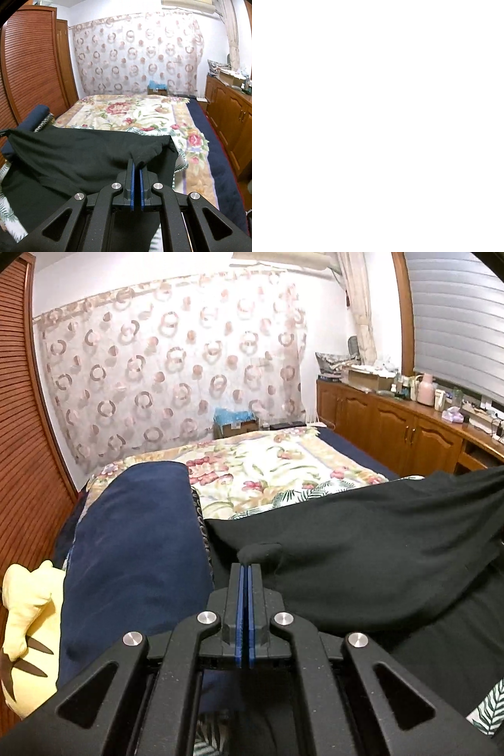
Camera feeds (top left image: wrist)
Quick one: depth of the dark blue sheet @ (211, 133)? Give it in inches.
27.6 inches
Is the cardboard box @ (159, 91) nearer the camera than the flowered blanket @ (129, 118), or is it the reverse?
the flowered blanket
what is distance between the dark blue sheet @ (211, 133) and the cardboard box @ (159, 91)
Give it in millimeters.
1210 millimeters
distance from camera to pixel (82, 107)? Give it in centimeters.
124.7 centimeters
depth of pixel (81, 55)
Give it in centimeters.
187.2 centimeters
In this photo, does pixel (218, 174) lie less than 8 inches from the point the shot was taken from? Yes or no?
no
